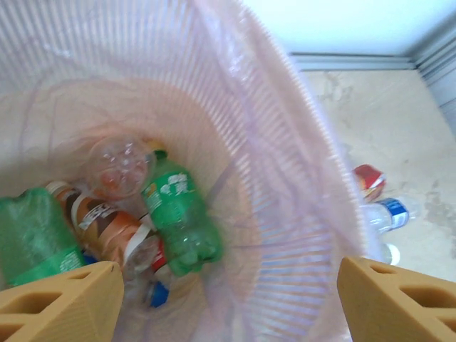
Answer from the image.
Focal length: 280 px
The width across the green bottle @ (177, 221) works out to 0.058 m.
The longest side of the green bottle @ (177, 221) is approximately 0.148 m.
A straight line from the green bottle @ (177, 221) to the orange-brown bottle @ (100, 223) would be 0.084 m long.
